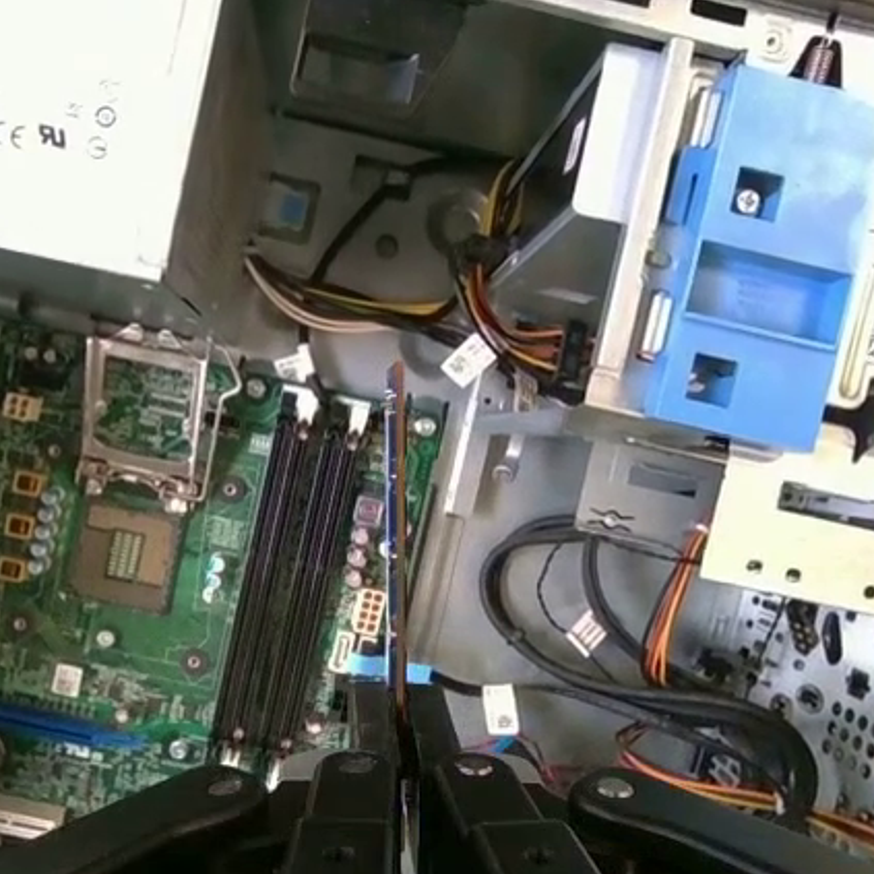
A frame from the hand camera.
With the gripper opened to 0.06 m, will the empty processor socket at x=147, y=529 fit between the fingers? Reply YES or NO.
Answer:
YES
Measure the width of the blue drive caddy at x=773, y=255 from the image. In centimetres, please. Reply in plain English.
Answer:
A grasp on the blue drive caddy at x=773, y=255 requires a jaw opening of about 4.5 cm.
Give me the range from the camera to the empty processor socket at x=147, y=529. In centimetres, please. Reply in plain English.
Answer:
The estimated depth of the empty processor socket at x=147, y=529 from the camera is 33.9 cm.
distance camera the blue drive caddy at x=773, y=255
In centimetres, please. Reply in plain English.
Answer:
The blue drive caddy at x=773, y=255 sits 18.6 cm from the camera.
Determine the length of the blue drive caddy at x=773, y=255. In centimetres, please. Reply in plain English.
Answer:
The span of the blue drive caddy at x=773, y=255 along its longest direction is 8.1 cm.
